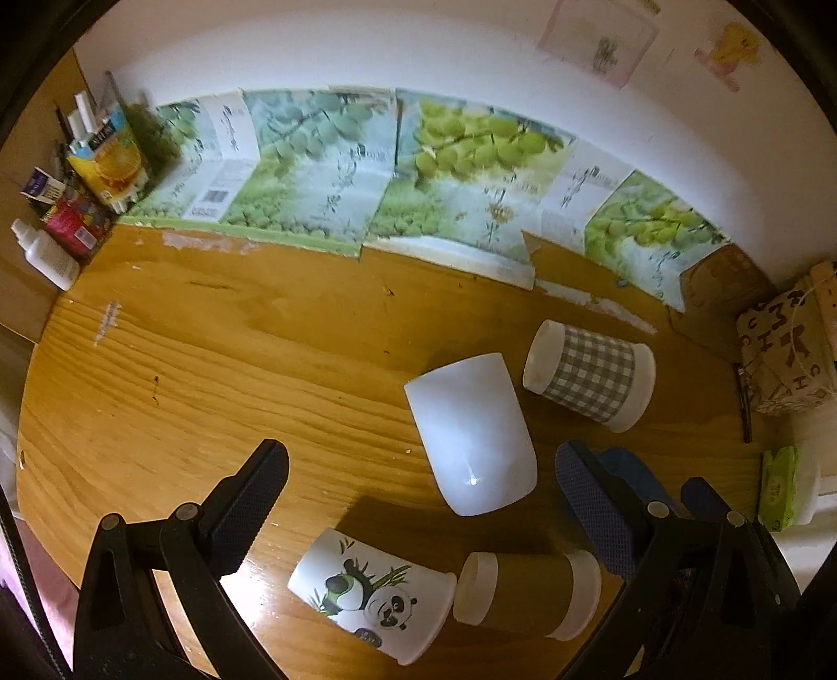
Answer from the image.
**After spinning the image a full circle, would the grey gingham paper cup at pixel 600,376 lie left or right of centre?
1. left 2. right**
2.

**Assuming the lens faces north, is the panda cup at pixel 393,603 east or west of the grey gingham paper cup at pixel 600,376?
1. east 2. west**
2.

